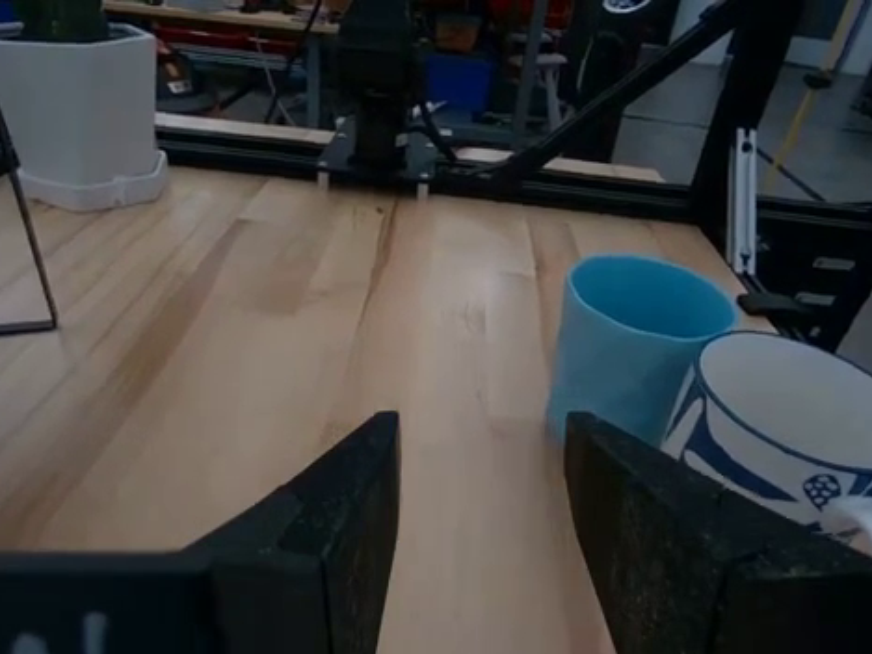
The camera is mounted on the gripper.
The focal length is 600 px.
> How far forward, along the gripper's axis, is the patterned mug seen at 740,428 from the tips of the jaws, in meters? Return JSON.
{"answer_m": 0.095}
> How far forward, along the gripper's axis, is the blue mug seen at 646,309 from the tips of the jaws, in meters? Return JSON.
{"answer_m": 0.243}
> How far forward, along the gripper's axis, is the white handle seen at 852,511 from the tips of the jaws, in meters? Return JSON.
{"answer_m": 0.073}
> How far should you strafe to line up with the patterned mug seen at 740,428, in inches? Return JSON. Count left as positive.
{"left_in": -3.9}
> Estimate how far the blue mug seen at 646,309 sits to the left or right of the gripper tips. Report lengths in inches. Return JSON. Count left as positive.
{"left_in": -4.4}
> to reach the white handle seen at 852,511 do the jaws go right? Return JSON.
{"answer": true}
